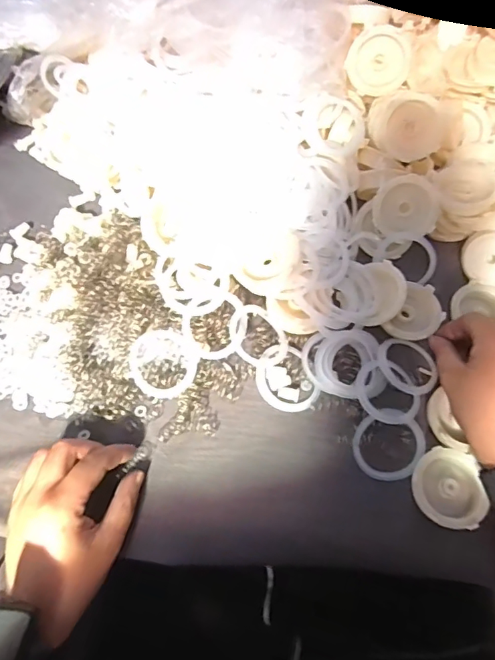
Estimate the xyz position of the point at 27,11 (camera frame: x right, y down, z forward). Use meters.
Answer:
(-0.203, -0.293, 0.445)

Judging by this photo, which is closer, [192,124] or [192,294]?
[192,294]

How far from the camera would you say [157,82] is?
0.434 metres

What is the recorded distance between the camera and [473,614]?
0.432m

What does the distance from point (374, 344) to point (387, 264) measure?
66 mm

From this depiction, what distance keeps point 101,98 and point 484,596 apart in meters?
0.562

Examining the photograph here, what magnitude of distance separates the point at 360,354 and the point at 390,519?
0.124 meters

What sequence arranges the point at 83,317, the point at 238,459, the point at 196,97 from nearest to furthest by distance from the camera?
the point at 238,459
the point at 83,317
the point at 196,97

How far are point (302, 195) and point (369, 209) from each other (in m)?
0.068

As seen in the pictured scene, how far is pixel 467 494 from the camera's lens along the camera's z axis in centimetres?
35.7

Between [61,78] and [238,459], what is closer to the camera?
[238,459]

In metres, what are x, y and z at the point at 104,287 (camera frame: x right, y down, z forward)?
(-0.119, -0.035, 0.399)

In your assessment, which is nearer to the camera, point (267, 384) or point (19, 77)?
point (267, 384)

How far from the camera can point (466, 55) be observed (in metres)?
0.451

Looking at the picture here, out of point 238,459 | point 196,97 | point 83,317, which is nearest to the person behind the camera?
point 238,459

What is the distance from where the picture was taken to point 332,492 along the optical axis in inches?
14.27

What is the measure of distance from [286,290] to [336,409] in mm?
100

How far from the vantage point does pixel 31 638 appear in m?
0.266

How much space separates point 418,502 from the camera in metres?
0.343

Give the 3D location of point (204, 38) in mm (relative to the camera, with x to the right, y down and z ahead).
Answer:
(-38, -260, 431)

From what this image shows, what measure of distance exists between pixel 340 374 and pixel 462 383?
0.309 ft

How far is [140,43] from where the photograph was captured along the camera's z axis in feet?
1.376

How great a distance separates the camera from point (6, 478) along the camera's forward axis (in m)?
0.359
